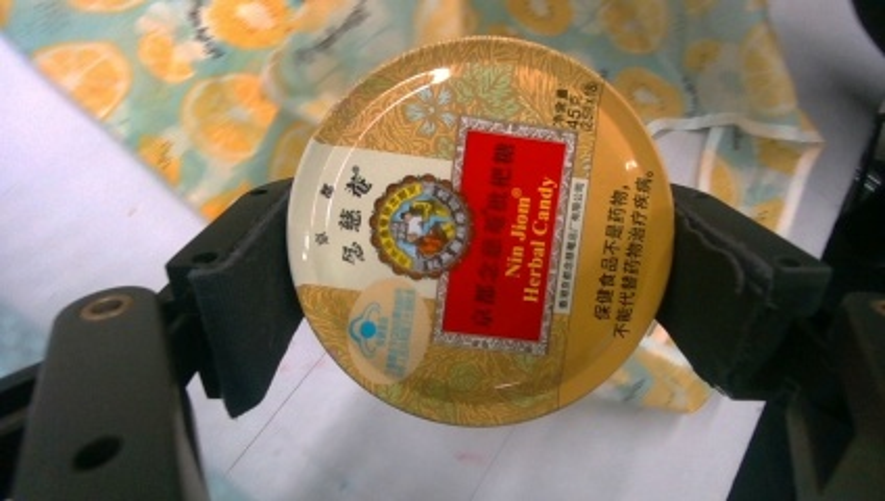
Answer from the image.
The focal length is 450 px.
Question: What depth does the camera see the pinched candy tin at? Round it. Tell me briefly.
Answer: About 8 centimeters from the camera.

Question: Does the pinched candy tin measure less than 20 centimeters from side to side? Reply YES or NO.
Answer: YES

